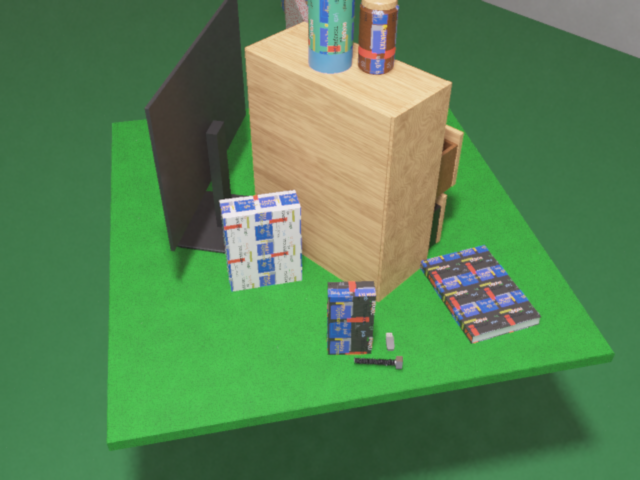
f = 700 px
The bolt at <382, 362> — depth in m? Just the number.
1.40
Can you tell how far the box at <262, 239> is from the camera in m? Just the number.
1.49
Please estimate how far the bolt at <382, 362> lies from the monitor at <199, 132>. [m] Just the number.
0.62
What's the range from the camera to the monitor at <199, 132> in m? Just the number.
1.51
